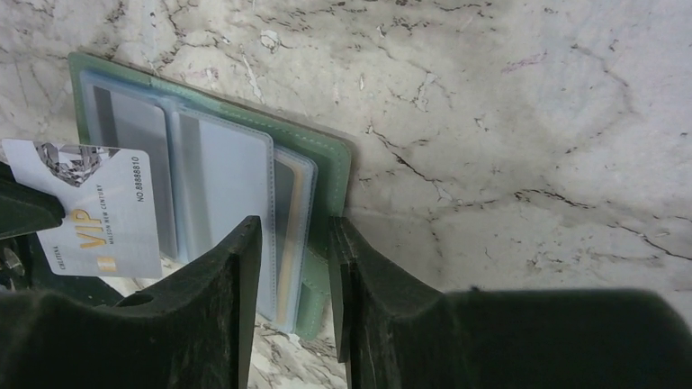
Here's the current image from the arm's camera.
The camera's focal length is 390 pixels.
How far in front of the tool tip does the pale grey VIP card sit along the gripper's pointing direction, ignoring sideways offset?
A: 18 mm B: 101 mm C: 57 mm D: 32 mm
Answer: A
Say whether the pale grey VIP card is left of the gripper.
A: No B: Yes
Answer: B
